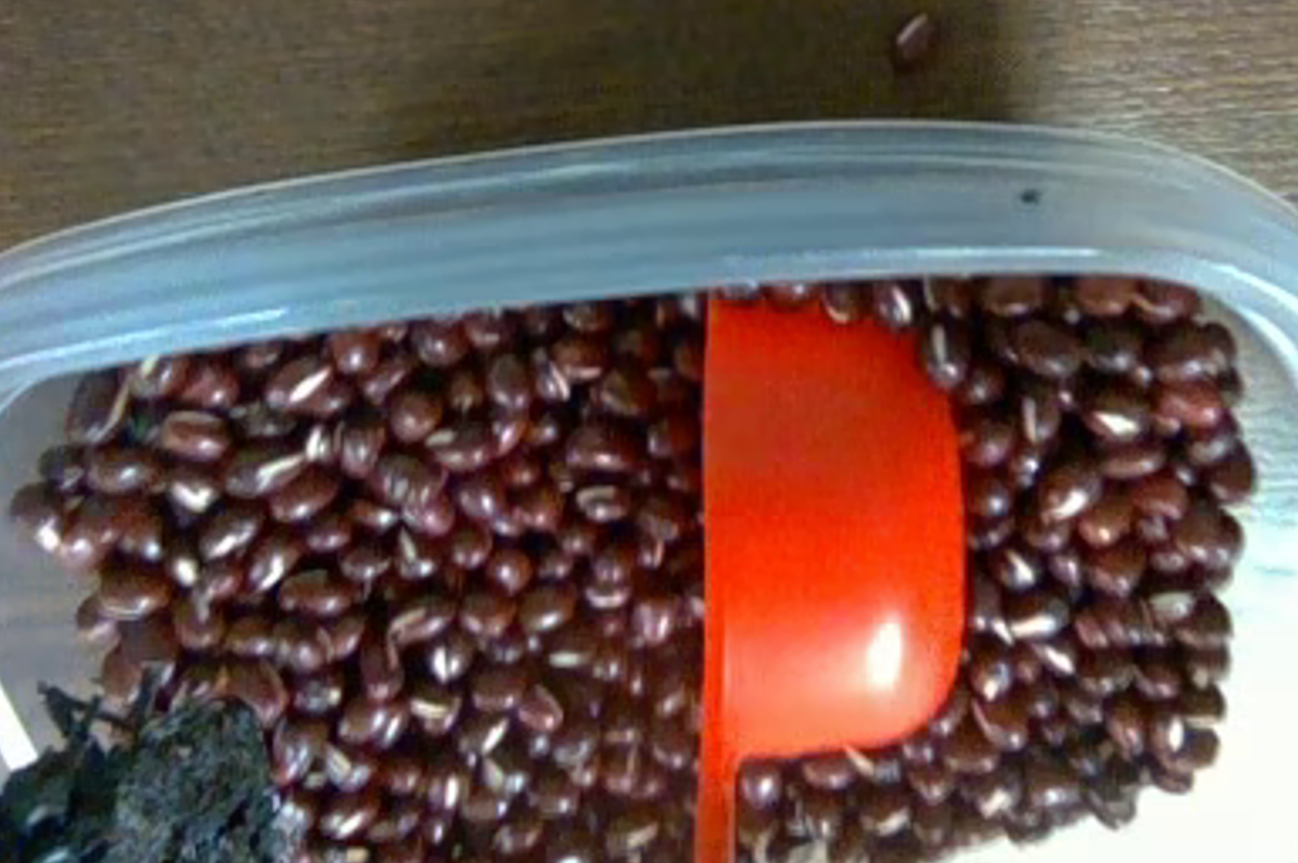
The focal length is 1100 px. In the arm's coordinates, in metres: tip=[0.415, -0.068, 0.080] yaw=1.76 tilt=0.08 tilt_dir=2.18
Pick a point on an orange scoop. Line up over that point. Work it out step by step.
Orange scoop: at (831, 466)
Spot straight below the gripper: (793, 598)
Error right in the picture ≈ 0.004 m
Error up in the picture ≈ 0.012 m
Picture right, in the arm's axes = (cos(yaw), sin(yaw)) = (cos(1.76), sin(1.76)) = (-0.188, 0.982)
Picture up, in the arm's axes = (-sin(yaw), cos(yaw)) = (-0.982, -0.188)
Move = error right × picture right + error up × picture up = 0.004 × (-0.188, 0.982) + 0.012 × (-0.982, -0.188) = (-0.013, 0.002) m
Goal = tip + move = (0.415, -0.068) + (-0.013, 0.002) = (0.402, -0.066) m
Distance to move = √((-0.013)² + 0.002²) = 0.013 m
Lined up already (within 0.02 m)? 0.013 < 0.02, so yes
